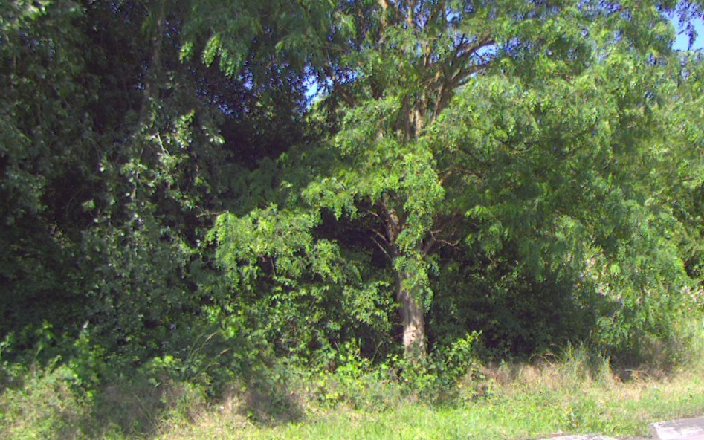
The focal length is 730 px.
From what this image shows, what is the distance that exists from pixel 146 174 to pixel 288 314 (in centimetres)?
350

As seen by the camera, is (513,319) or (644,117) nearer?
(644,117)

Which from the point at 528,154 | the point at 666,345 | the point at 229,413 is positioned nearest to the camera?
the point at 229,413

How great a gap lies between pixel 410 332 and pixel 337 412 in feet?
16.6

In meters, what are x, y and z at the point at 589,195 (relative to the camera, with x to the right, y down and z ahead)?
(3.84, -0.36, 12.21)

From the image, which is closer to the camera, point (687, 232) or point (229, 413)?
point (229, 413)

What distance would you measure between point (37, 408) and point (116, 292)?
370cm

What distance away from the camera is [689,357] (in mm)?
13959

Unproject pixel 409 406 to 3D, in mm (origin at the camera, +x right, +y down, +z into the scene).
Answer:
(726, 2298, 9245)

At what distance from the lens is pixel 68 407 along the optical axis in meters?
8.03

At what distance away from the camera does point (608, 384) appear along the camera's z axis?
37.5 feet

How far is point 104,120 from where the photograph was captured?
43.3ft

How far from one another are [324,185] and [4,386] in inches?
215

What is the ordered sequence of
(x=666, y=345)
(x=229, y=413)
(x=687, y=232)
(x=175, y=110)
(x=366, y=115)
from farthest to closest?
(x=687, y=232) → (x=666, y=345) → (x=175, y=110) → (x=366, y=115) → (x=229, y=413)

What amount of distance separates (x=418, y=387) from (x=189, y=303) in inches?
160

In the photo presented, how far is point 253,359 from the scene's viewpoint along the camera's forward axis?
1066cm

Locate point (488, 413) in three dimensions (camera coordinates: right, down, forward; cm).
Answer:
(163, 225, 877)

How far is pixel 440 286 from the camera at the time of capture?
14.2 m

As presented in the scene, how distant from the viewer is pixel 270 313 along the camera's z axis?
38.9 feet

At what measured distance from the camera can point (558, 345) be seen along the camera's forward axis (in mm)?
14196

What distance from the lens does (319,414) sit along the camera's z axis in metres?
9.17

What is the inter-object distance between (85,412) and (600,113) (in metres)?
7.60

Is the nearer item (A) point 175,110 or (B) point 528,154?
(A) point 175,110
